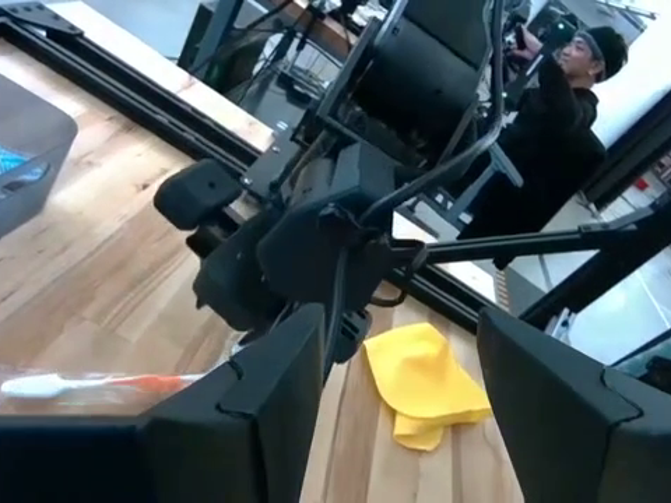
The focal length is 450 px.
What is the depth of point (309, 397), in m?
0.09
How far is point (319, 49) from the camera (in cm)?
143.8
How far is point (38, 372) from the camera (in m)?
0.30
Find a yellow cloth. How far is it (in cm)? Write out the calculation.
Position in the image: (429, 390)
Opposite edges: (409, 325), (444, 427)
Apparent size = √((444 − 409)² + (427 − 325)²) = 108 px
Real size ≈ 11.0 cm
Distance from the camera = focal length × real size ÷ apparent size = 450 × 11.0 ÷ 108 = 45.8 cm
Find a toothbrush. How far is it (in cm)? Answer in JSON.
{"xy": [44, 386], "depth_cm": 29.2}
